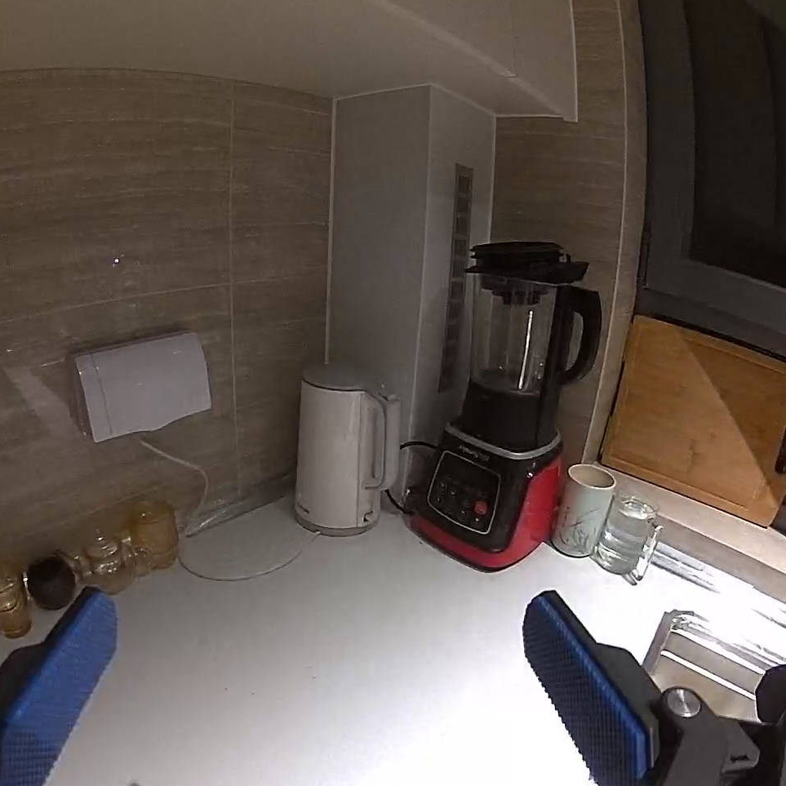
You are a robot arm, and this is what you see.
(1) After mirroring the image left-to-right, would the white kettle at column 348, row 448 sit to the left or right of the red appliance at column 489, row 495?
Solution: Right
(2) Suppose a coordinate system puts the white kettle at column 348, row 448 at a lower x than the mug at column 588, row 488. Toward which image side, right or left, does x increase?
Solution: Right
